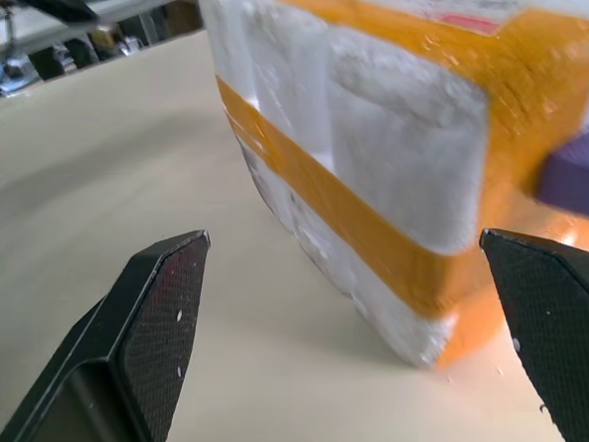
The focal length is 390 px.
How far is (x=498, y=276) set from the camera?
0.320 ft

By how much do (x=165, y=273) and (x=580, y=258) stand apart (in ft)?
0.260

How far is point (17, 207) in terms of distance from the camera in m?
0.456

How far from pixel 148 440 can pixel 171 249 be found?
0.114ft

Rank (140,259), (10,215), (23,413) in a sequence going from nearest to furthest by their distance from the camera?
(23,413) → (140,259) → (10,215)

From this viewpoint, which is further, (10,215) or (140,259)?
(10,215)

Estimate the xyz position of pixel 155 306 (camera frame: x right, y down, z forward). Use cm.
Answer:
(-2.5, 1.5, 6.9)

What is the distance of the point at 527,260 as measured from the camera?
8.5 centimetres

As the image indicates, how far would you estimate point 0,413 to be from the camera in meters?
0.278

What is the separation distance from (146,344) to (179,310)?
0.015 meters

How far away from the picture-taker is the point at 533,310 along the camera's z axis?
8.1 centimetres

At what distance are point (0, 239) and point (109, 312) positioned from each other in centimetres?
46.1

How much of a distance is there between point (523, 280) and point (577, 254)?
1.2 cm

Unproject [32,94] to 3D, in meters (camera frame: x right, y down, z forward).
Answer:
(-0.493, -0.238, 0.720)

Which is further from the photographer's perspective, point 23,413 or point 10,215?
point 10,215

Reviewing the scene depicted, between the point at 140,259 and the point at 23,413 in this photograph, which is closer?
the point at 23,413

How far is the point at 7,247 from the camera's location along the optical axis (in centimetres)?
40.8

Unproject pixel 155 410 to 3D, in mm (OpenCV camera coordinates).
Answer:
(-24, 33, 67)

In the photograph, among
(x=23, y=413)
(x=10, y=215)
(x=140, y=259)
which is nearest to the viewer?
(x=23, y=413)

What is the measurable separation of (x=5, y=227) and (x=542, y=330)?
0.517m

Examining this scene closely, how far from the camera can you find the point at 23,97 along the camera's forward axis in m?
0.713

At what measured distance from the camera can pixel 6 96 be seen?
72.4 cm

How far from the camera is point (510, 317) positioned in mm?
92
